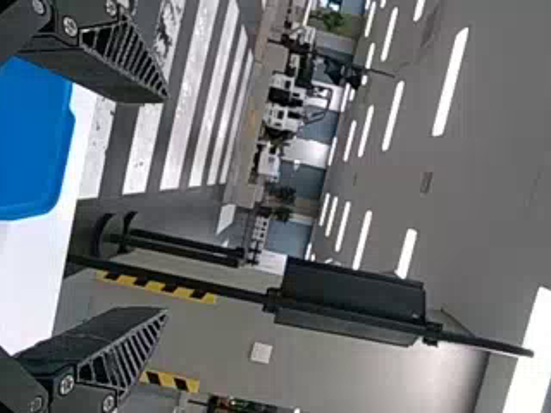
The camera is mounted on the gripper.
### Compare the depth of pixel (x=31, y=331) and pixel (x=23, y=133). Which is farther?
Pixel (x=31, y=331)

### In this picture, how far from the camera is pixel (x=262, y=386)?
About 8.0 ft

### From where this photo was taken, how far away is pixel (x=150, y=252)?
About 9.0 ft

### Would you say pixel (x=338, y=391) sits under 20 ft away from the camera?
Yes

